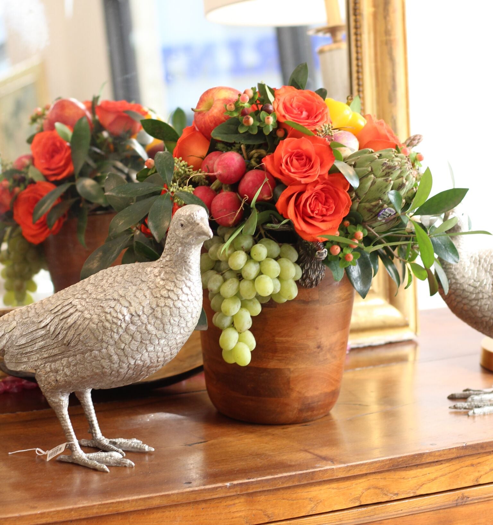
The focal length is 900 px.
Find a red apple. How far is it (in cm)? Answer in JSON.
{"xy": [213, 108], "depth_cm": 106.8}
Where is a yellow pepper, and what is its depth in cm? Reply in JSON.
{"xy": [344, 117], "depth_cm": 108.3}
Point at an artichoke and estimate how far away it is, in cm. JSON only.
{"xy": [380, 184], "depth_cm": 101.2}
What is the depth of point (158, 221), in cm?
101.8
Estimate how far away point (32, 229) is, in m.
1.28
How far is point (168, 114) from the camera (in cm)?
140.9
